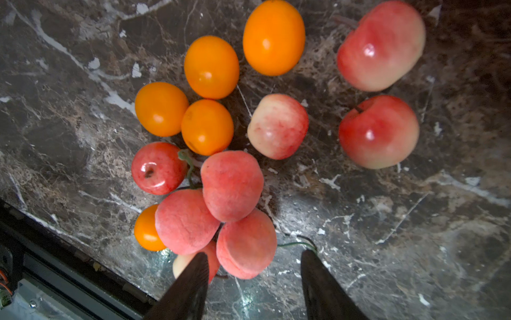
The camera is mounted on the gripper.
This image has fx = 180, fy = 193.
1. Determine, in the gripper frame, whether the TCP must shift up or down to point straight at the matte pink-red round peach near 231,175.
Up
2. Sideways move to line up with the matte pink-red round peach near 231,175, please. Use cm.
Left: 1.3 cm
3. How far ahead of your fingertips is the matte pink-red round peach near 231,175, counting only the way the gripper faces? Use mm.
22 mm
